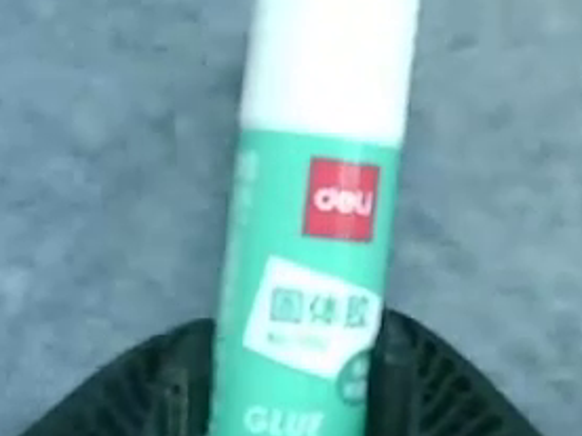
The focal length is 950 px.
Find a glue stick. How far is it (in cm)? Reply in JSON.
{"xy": [336, 9], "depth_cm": 11.6}
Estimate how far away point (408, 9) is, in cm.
12.0
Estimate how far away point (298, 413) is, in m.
0.115
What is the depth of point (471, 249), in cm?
13.9
